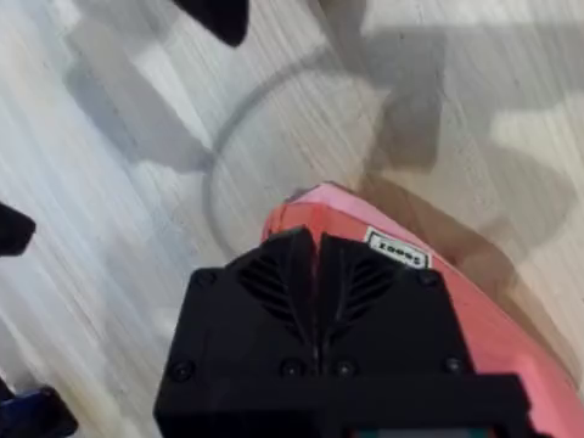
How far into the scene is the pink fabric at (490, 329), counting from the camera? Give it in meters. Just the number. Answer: 0.222
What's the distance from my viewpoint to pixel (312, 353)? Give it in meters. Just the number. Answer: 0.135
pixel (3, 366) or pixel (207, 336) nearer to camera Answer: pixel (207, 336)
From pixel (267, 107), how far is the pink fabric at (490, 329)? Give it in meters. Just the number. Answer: 0.169
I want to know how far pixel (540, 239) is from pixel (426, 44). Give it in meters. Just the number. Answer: 0.126
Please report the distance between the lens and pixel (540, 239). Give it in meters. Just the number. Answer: 0.246
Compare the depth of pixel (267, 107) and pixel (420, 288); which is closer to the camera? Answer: pixel (420, 288)
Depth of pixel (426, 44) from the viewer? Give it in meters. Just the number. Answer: 0.226
